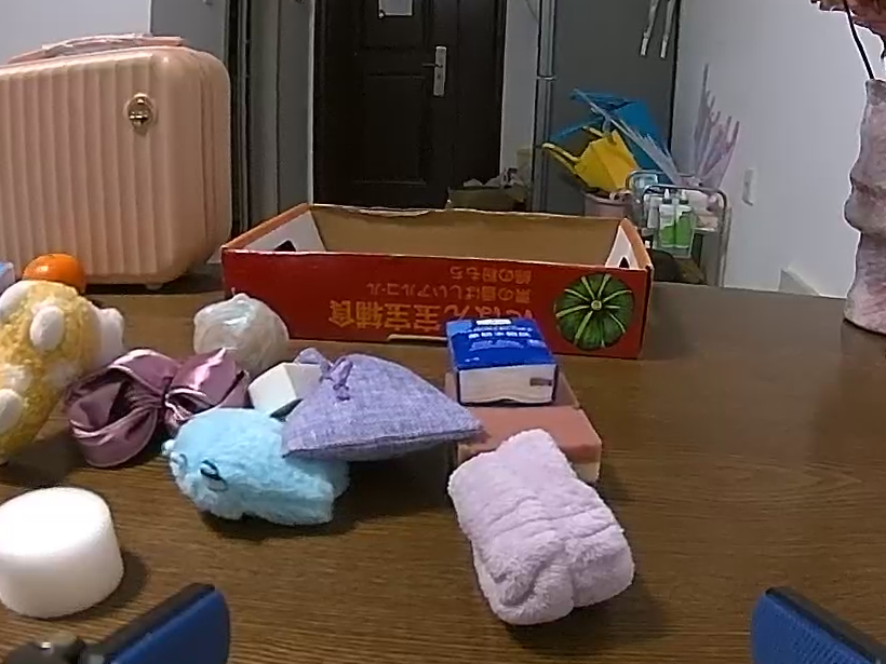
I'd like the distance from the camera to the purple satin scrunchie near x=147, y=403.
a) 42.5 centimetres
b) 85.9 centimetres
a) 42.5 centimetres
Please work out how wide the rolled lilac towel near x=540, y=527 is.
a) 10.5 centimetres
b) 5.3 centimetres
b) 5.3 centimetres
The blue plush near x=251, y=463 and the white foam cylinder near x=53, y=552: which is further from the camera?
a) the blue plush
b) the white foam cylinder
a) the blue plush
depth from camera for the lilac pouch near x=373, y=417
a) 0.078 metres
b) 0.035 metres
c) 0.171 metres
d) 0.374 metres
d) 0.374 metres
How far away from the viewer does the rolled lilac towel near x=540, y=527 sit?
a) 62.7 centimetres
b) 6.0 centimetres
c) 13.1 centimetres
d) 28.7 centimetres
d) 28.7 centimetres
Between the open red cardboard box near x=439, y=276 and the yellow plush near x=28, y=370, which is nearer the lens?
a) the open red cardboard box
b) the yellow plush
b) the yellow plush
